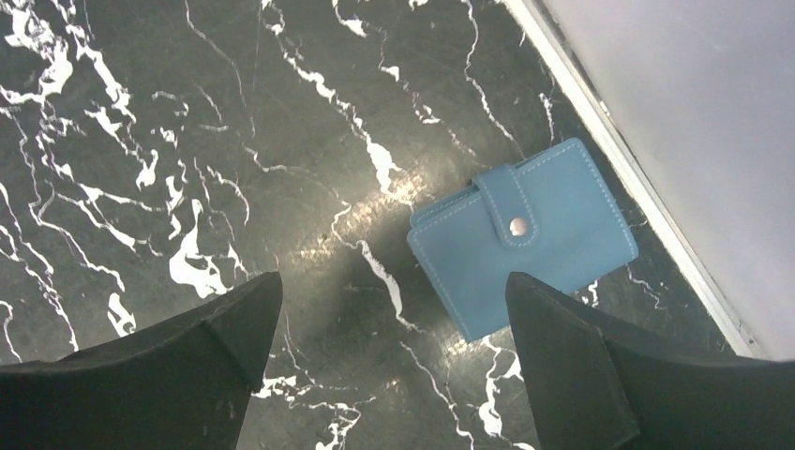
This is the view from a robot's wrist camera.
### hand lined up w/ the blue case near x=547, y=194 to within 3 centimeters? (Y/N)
N

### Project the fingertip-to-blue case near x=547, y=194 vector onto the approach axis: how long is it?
Still 6.7 centimeters.

